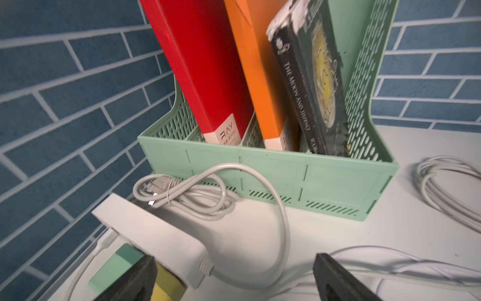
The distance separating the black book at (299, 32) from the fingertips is 0.154 metres.
